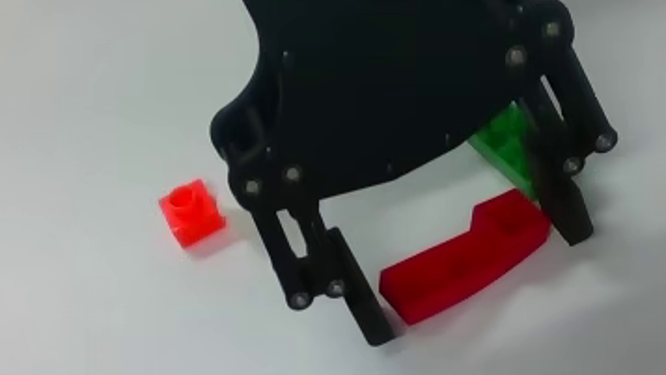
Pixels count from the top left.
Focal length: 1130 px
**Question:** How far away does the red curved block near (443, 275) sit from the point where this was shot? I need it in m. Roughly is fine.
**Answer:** 0.31 metres

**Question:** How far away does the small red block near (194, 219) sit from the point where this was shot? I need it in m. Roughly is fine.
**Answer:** 0.35 metres

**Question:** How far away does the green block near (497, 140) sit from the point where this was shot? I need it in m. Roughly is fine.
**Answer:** 0.33 metres

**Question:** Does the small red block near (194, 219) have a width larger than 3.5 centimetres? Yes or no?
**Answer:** no

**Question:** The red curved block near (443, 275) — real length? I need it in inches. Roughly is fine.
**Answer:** 2 inches

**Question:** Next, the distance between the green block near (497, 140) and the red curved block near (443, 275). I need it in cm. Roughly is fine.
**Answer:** 5 centimetres

